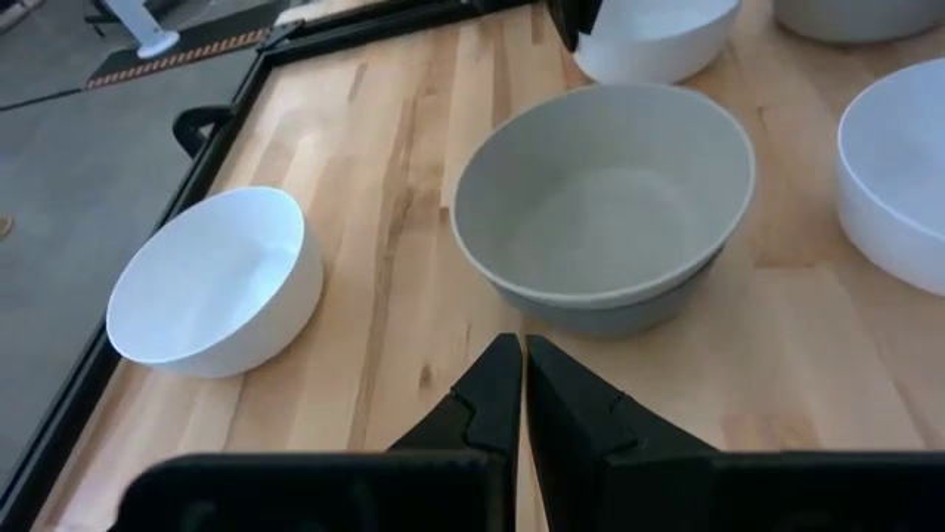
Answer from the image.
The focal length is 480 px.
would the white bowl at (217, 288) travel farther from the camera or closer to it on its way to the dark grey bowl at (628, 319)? closer
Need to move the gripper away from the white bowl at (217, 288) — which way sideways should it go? right
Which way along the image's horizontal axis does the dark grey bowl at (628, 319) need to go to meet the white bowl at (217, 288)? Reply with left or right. left
